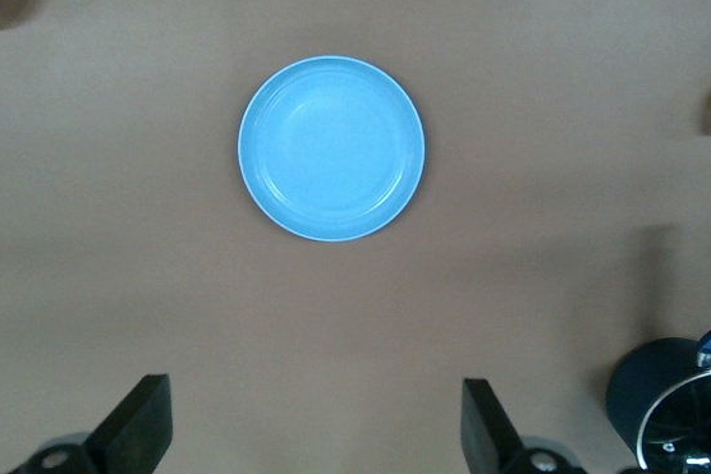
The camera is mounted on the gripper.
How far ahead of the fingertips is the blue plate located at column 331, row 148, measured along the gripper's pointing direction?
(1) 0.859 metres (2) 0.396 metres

(2) 0.396 metres

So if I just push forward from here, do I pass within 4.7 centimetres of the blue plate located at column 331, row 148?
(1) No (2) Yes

(1) No

